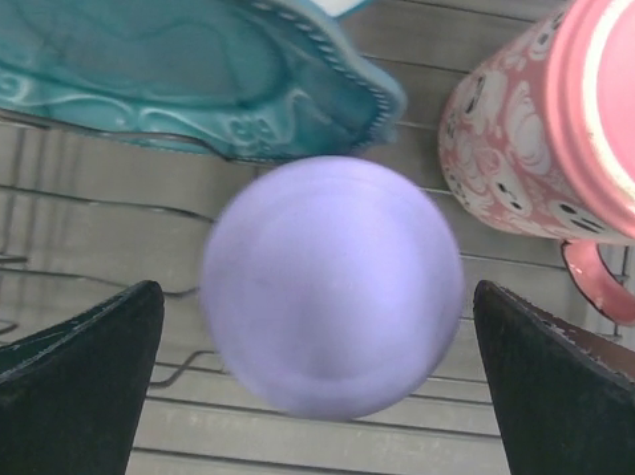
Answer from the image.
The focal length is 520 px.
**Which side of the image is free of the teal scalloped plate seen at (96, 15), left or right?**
right

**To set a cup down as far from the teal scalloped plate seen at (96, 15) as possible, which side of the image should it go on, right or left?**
right

